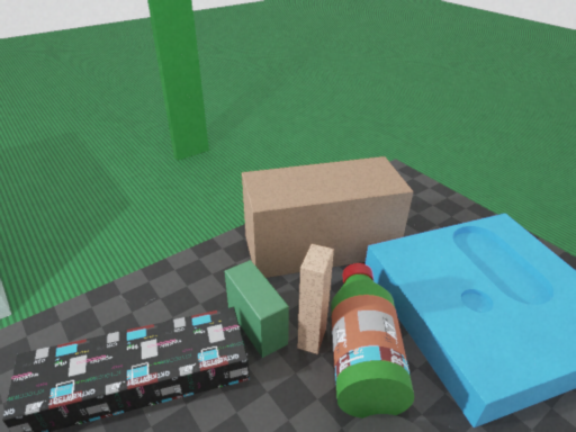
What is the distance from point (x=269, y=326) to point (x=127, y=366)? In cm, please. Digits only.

11.8

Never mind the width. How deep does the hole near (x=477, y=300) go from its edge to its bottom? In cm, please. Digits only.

0.6

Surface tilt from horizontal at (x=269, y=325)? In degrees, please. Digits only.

90

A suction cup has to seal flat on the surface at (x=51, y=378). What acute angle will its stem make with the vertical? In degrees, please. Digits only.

0

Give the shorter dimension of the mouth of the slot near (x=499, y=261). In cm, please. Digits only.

5.5

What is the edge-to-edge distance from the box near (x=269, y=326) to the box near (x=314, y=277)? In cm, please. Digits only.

1.0

